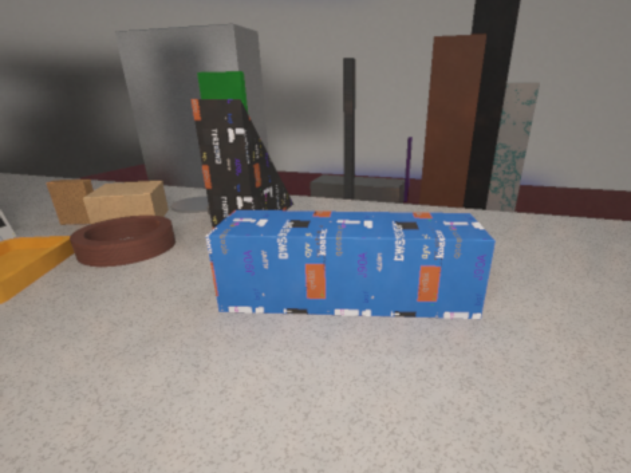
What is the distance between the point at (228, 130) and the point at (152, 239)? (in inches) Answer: 6
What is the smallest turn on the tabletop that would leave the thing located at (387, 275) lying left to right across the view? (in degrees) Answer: 7
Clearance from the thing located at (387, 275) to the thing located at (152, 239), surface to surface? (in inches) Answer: 5
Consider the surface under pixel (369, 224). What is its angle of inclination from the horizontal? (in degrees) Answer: 0
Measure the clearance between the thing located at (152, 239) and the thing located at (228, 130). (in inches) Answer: 2
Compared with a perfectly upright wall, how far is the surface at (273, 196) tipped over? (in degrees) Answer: 0
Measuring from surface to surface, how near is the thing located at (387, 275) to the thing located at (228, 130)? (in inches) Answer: 4
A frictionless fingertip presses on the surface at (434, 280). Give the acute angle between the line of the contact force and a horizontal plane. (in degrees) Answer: 0
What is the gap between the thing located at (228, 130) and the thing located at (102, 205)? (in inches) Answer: 3
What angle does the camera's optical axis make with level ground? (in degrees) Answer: 21
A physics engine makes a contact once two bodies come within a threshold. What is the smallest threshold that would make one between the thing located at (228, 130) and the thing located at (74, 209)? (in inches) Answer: 7
